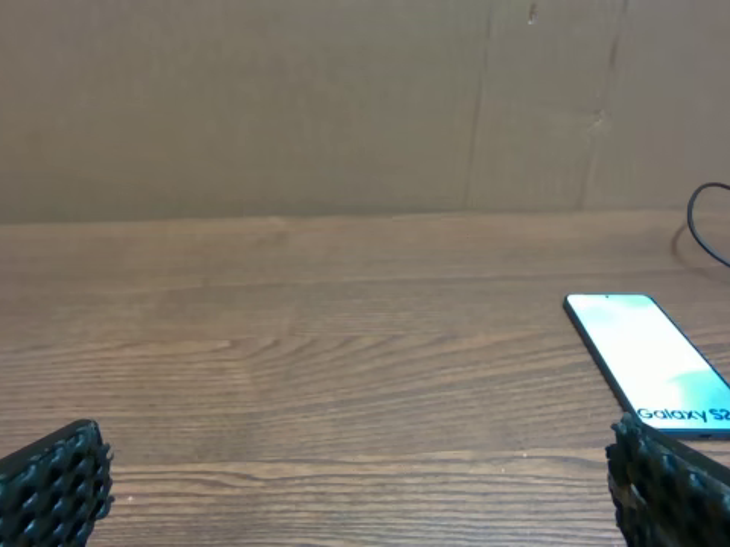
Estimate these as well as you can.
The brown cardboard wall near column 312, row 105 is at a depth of 55.6cm.
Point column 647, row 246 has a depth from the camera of 54.1cm.
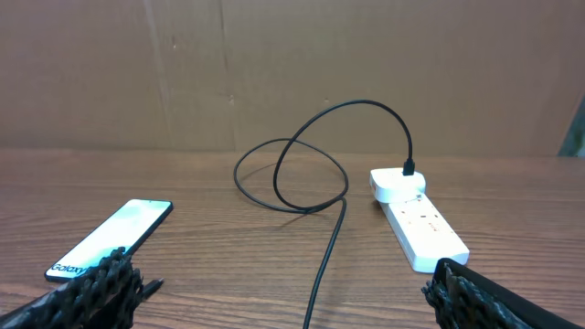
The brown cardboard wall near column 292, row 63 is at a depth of 55.6cm.
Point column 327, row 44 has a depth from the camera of 53.6cm.
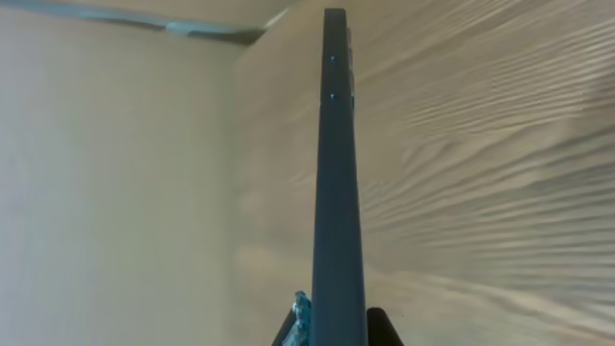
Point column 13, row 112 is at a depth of 82.4cm.
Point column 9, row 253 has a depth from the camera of 80.6cm.
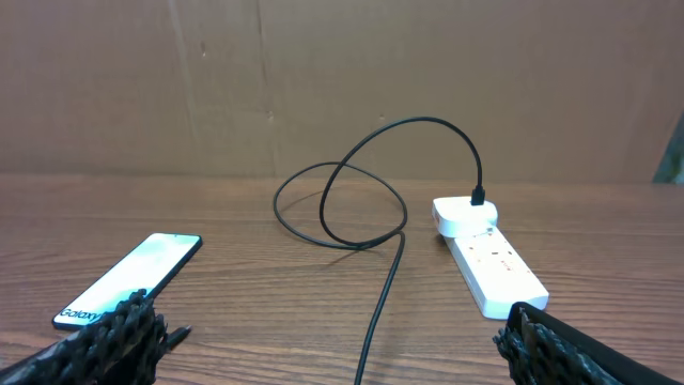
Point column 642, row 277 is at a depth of 37.1cm.
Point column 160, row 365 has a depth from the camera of 29.2cm.
